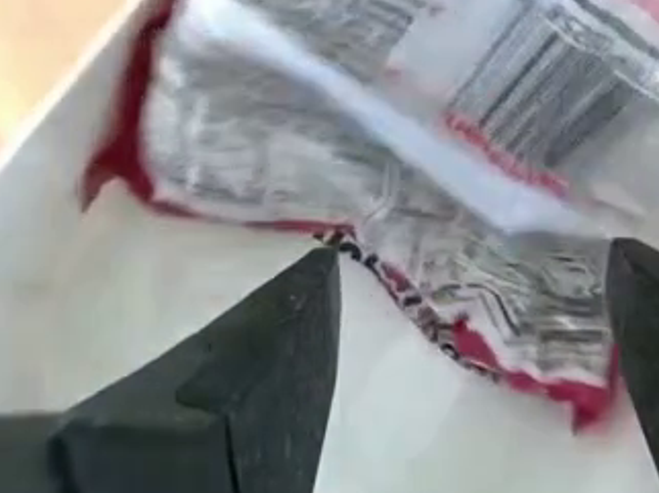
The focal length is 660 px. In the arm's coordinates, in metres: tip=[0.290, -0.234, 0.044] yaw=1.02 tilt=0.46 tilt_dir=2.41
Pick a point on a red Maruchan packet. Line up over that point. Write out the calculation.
Red Maruchan packet: at (494, 60)
Spot straight below the gripper: (442, 274)
Offset right in the image ≈ 0.000 m
Offset up in the image ≈ 0.033 m
Image right, in the arm's axes = (cos(yaw), sin(yaw)) = (cos(1.02), sin(1.02)) = (0.523, 0.852)
Image up, in the arm's axes = (-sin(yaw), cos(yaw)) = (-0.852, 0.523)
Move = offset right · image right + offset up · image up = 0.000 · (0.523, 0.852) + 0.033 · (-0.852, 0.523) = (-0.028, 0.017) m
Target = tip + move = (0.290, -0.234) + (-0.028, 0.017) = (0.262, -0.217) m
Distance to move = √((-0.028)² + 0.017²) = 0.033 m
Lined up before the move (within 0.02 m)? 0.033 ≥ 0.02, so no
